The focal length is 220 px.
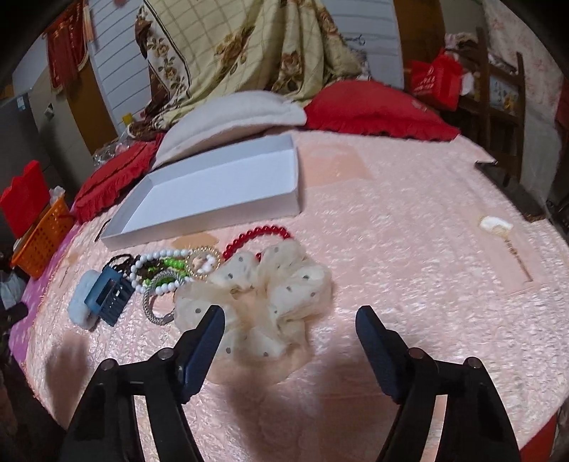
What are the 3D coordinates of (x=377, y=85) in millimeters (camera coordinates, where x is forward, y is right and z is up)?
(401, 230, 422)

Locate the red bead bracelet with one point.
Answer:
(255, 234)

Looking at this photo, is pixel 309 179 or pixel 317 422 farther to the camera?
pixel 309 179

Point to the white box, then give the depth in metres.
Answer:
[221,184], 0.338 metres

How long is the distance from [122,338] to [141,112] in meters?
1.38

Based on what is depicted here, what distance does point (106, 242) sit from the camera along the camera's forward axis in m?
0.28

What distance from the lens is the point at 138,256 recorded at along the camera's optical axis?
0.815ft

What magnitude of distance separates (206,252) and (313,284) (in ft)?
0.46

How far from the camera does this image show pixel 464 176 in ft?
0.84

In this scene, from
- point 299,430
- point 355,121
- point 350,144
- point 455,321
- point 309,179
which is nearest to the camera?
point 299,430

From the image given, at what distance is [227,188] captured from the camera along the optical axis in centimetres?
32.7

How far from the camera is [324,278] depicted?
149mm

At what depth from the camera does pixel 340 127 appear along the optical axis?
1.355 ft

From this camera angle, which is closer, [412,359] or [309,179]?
[412,359]

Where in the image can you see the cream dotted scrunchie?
(263, 302)

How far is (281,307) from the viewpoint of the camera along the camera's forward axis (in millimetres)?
137

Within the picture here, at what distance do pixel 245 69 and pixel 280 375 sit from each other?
101.5 centimetres

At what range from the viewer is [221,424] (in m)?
0.12

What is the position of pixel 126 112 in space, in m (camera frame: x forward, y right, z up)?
(0.876, -0.995, 0.867)

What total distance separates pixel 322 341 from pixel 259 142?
0.36 meters
